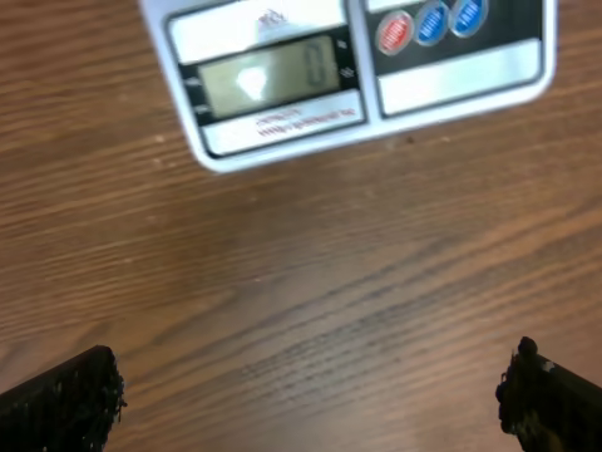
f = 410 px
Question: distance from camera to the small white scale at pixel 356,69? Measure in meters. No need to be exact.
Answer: Approximately 0.16 meters.

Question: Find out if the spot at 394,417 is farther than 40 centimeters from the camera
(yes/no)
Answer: No.

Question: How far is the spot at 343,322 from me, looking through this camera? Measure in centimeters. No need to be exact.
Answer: Approximately 21 centimeters.

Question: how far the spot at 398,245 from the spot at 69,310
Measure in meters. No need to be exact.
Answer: Approximately 0.17 meters.

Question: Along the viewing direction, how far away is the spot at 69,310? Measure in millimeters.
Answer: Approximately 210 millimeters.

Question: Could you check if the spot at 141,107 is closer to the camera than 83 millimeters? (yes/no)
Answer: No.

